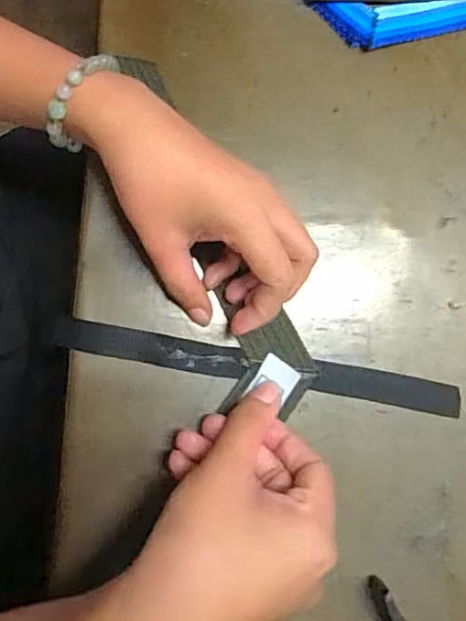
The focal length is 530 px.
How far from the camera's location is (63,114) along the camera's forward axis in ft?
0.810

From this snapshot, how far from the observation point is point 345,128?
1.056 ft

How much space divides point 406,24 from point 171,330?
0.813ft

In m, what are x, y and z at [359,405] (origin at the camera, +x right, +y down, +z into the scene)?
(0.066, 0.045, 0.318)

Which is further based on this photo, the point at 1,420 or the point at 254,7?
the point at 1,420

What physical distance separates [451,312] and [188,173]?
0.176m

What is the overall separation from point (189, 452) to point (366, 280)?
136 millimetres

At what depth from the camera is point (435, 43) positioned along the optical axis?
1.083ft

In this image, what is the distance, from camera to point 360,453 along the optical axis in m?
0.318

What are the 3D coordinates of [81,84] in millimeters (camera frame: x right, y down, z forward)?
(-77, -115, 244)

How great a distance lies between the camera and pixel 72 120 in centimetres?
24.9

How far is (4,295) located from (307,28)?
29.6 centimetres

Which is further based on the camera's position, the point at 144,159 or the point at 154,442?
the point at 154,442

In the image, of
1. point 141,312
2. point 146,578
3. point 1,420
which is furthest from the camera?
point 1,420

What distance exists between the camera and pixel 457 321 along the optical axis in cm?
32.6

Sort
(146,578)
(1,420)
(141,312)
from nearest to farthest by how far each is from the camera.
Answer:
1. (146,578)
2. (141,312)
3. (1,420)

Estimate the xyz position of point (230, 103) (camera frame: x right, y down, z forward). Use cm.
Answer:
(-0.1, -13.1, 31.4)

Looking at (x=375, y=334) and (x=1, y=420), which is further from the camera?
(x=1, y=420)

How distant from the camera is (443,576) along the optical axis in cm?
32.0

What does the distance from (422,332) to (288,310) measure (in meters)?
0.077

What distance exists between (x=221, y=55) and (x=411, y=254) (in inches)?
6.70

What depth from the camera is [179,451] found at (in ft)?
0.939

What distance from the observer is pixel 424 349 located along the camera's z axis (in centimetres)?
32.3
